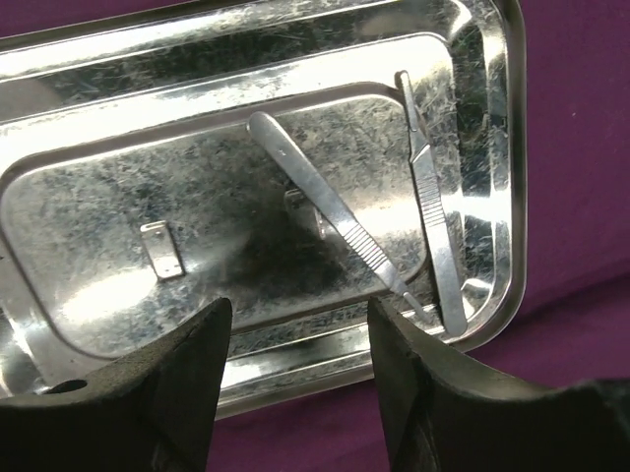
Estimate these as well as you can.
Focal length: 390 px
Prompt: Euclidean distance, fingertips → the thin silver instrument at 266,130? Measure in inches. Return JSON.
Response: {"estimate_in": 2.7}

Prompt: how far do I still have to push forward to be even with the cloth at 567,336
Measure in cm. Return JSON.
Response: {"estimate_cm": 1.6}

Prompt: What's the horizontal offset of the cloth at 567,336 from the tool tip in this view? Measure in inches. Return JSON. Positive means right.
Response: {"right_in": 5.6}

